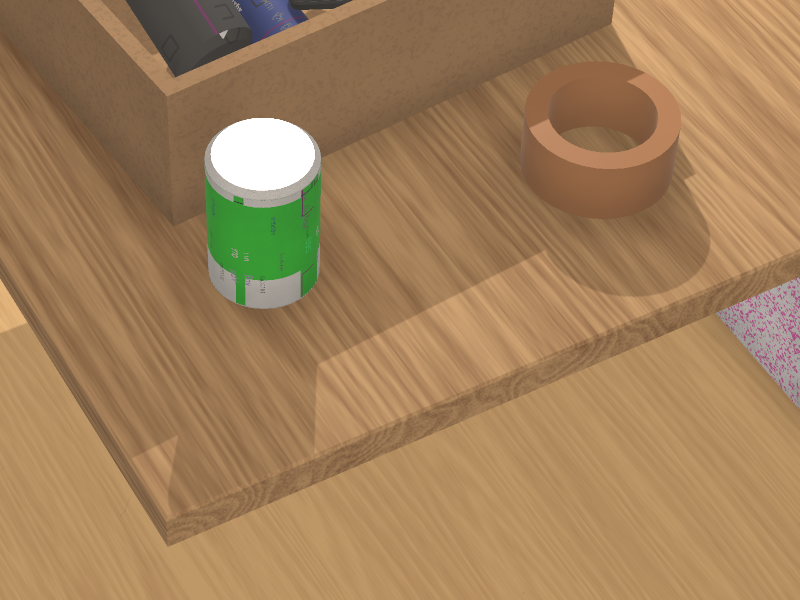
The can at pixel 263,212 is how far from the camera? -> 1.53 m
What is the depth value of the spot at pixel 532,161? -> 1.67 m
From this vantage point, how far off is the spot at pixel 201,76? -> 1.58 m
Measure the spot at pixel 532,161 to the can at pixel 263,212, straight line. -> 0.23 m
